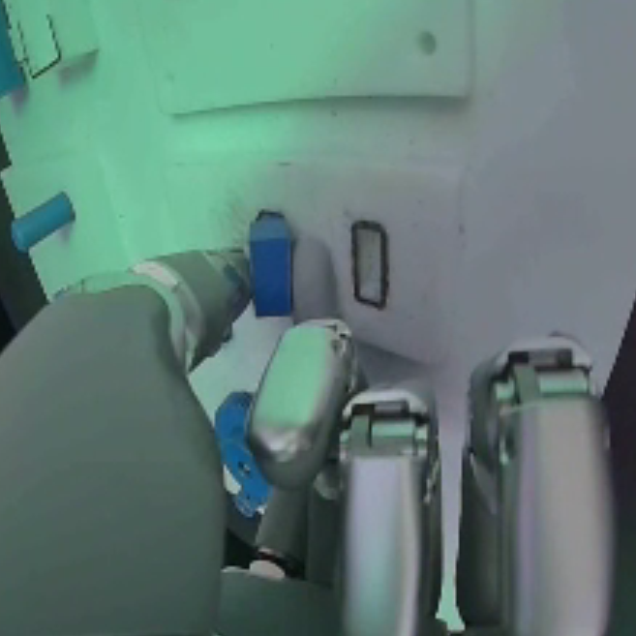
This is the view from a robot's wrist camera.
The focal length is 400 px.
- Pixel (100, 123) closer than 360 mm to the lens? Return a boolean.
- true
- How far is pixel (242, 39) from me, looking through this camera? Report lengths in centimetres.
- around 11.0 cm
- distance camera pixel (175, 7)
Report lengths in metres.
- around 0.114 m
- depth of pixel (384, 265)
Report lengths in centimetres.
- around 12.6 cm
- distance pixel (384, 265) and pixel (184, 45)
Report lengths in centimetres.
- around 9.1 cm
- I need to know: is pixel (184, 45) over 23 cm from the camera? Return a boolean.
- false
